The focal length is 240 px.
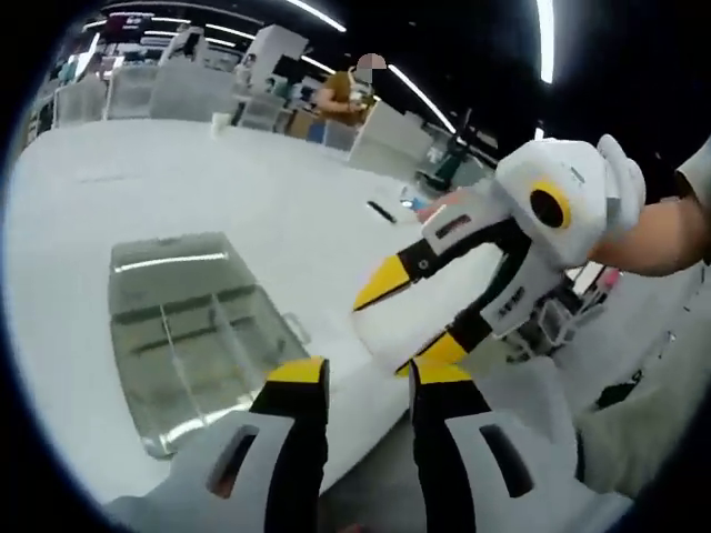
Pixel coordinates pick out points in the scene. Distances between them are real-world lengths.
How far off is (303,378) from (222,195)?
16.87 inches

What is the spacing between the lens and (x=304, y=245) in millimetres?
398

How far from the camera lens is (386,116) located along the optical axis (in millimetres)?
1045

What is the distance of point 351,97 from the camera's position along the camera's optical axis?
142.9cm

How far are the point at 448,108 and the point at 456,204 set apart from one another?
16.993 ft

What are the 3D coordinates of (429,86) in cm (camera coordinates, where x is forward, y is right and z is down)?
(366.6, 127.3, -345.6)

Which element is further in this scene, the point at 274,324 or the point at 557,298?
the point at 557,298

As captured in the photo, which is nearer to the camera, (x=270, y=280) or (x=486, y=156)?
(x=270, y=280)

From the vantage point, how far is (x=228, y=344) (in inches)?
7.19

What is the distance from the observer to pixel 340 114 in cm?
147.6

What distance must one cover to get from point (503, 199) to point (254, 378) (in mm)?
211

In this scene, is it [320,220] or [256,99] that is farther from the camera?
[256,99]

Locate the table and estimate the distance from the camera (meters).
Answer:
(222, 177), 0.440 meters

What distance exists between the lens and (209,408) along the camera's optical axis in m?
0.14

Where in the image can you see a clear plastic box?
(183,322)

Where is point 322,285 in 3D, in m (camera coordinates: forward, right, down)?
(0.341, -0.063, 0.040)

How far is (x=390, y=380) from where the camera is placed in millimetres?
263

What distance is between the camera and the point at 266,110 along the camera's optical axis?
2.19 metres

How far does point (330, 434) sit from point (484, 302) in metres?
0.18

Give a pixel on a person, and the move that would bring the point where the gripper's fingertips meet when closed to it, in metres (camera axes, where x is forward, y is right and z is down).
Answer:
(356, 94), offset (1.302, -0.068, -1.250)
